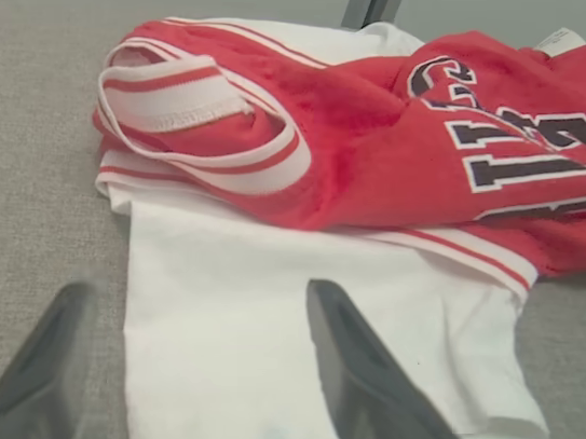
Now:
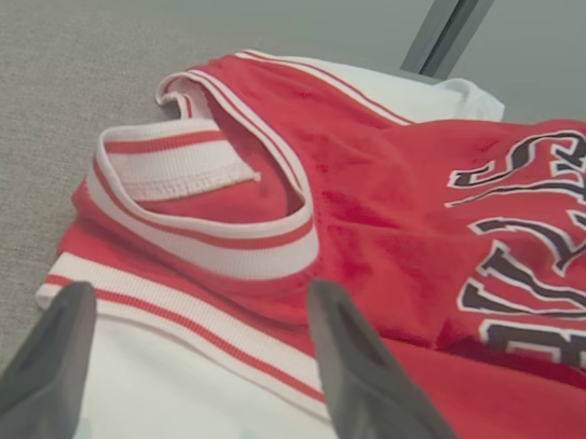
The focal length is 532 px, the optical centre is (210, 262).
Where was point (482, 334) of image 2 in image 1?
moved
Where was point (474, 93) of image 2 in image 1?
[393, 33]
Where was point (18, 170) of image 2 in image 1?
out of view
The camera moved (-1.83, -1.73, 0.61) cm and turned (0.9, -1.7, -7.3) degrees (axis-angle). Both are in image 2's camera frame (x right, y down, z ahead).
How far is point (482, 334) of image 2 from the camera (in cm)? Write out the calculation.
In image 1: it moved, so can't triangulate
Estimated depth: about 16.4 cm
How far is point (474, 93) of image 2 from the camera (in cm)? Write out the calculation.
In image 1: (393, 33)
Lens distortion: small
Corrected for the turn = (393, 33) rotated by (-0.9, 1.7, 7.3) degrees = (437, 66)
Shift in x = 437 - 474 = -37 px
Pixels from centre = 437 - 210 = 227 px
Depth = (focal length * move right - pixels from centre * move ahead) / shift = (532 * (-1.83) - 227 * 0.61) / (-37) = (-973.56 - 138.47) / (-37) = -1112.03 / (-37) = 30.1 cm
